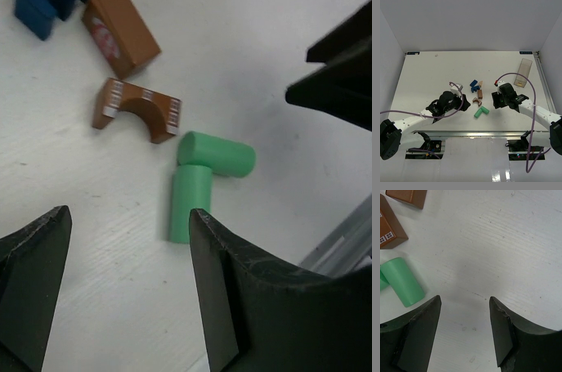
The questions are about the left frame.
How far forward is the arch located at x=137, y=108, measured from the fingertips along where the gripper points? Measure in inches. ~4.7 inches
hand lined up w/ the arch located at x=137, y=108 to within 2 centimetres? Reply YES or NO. NO
